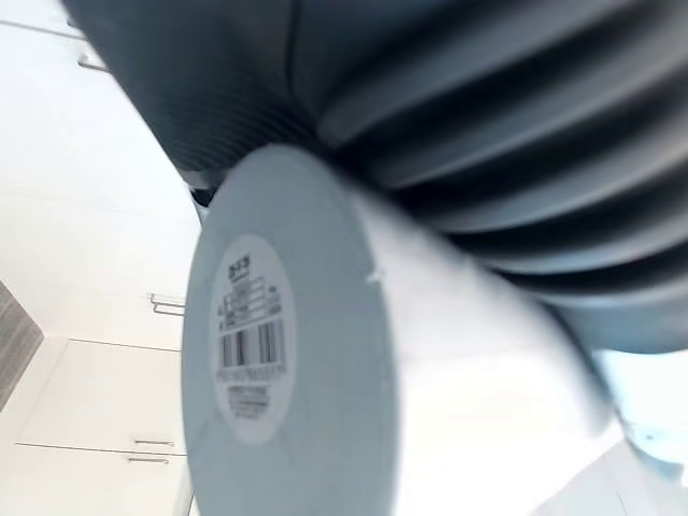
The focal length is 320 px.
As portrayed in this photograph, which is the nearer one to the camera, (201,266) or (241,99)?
(241,99)

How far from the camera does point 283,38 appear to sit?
5.5cm

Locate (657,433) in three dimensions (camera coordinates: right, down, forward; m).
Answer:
(0.068, 0.037, 0.072)

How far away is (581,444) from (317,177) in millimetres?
80

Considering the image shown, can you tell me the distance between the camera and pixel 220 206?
3.55 inches

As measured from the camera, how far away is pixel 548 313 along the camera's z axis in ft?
0.22

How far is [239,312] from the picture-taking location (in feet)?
0.26

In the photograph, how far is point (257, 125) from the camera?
0.239 ft

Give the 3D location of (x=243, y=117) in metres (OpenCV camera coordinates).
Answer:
(-0.025, -0.034, 0.073)

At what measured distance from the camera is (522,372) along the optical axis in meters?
0.06

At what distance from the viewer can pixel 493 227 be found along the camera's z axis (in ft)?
0.20

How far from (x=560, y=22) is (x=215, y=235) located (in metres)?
0.09

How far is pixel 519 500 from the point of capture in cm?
6.0

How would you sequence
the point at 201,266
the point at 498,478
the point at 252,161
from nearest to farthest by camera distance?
the point at 498,478 < the point at 252,161 < the point at 201,266

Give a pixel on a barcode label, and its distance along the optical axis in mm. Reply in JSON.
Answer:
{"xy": [251, 346], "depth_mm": 75}

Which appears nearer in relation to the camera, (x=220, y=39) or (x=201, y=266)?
(x=220, y=39)

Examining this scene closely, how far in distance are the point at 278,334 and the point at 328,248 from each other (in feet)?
0.08

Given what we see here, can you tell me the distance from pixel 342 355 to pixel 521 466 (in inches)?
1.59
